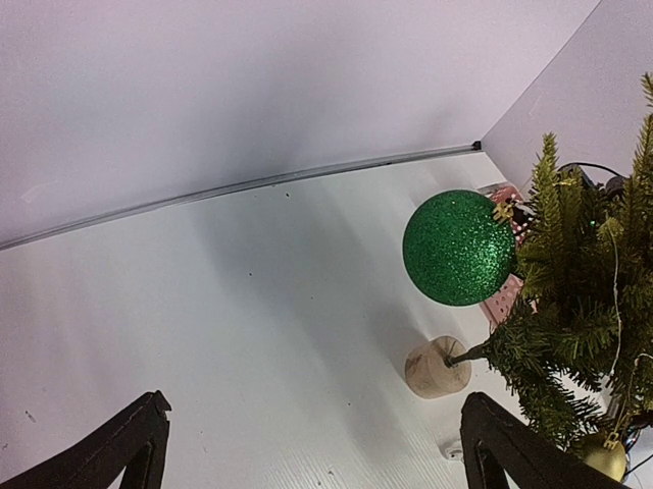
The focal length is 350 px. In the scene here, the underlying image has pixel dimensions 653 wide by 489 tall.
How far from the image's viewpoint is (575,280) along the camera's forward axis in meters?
0.183

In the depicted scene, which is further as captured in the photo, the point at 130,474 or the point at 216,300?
the point at 216,300

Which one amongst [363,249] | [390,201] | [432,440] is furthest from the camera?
[390,201]

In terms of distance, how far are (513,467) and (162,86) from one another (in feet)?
1.179

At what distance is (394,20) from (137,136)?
322 millimetres

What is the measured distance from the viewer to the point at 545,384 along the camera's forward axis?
212 millimetres

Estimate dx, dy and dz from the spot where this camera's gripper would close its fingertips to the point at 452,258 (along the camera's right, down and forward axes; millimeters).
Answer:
(79, -42, 97)

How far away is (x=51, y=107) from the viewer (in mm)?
230

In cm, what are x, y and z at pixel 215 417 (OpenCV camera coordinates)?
(-10.2, 18.0, 30.9)

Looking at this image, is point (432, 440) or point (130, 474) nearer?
point (130, 474)

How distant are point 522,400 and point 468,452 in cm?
17.7

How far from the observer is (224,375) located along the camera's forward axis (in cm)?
33.7

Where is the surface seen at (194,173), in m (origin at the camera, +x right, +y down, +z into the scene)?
(-0.158, -0.085, 0.425)

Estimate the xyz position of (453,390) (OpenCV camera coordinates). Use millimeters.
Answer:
(165, 183, 371)

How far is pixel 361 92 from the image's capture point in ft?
1.479

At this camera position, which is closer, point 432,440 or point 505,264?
point 505,264

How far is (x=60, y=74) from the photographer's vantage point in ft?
0.697

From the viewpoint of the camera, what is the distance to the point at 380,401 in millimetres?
380

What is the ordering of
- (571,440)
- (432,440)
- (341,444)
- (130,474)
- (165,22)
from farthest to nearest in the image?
(432,440)
(341,444)
(165,22)
(571,440)
(130,474)

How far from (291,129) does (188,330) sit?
0.286 m

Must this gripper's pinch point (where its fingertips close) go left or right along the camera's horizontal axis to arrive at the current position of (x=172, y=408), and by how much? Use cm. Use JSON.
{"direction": "left", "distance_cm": 14.3}

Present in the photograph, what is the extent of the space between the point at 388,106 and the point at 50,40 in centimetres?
46.3

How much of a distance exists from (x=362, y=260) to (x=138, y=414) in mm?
425

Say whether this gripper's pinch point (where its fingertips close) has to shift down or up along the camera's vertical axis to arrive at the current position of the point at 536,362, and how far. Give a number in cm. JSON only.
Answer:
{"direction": "down", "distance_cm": 3.7}

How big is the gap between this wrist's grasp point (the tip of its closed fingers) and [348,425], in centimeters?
30.4

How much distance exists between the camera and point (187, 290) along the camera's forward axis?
0.371 meters

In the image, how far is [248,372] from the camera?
13.67 inches
